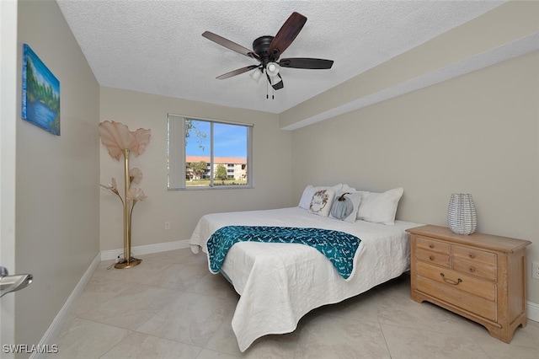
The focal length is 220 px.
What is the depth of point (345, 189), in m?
3.222
